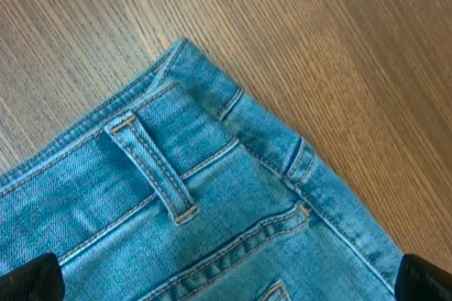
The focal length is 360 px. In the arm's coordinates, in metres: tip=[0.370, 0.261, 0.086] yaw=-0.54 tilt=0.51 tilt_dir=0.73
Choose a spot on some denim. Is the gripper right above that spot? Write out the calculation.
Denim: pixel (218, 243)
Spot straight below the gripper: (202, 218)
Offset right in the picture ~ 0.008 m
Offset up in the picture ~ -0.014 m
Picture right, in the arm's axes = (cos(yaw), sin(yaw)) = (cos(-0.54), sin(-0.54)) = (0.858, -0.514)
Picture up, in the arm's axes = (-sin(yaw), cos(yaw)) = (0.514, 0.858)
Move = offset right * picture right + offset up * picture up = 0.008 * (0.858, -0.514) + (-0.014) * (0.514, 0.858) = (0.000, -0.016) m
Goal = tip + move = (0.370, 0.261) + (0.000, -0.016) = (0.370, 0.245) m
Distance to move = sqrt(0.000**2 + (-0.016)**2) = 0.016 m
Lined up (within 0.02 m)? 0.016 < 0.02, so yes
